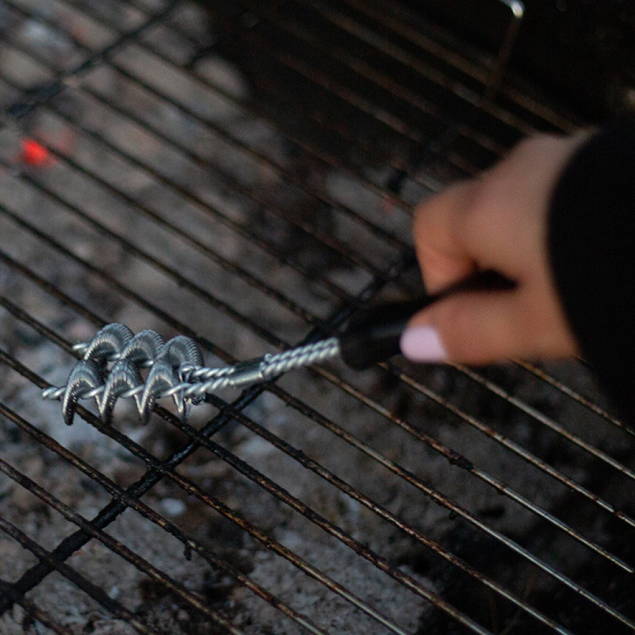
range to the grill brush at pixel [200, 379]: 425 mm
